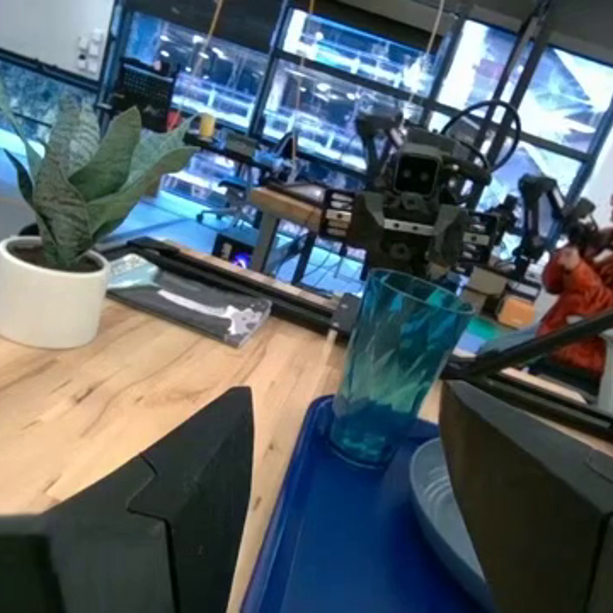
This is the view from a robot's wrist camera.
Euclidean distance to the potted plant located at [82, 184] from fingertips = 16.7 inches
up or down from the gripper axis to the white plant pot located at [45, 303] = down
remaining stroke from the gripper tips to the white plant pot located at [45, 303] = 14.1 inches
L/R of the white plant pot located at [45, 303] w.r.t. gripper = left
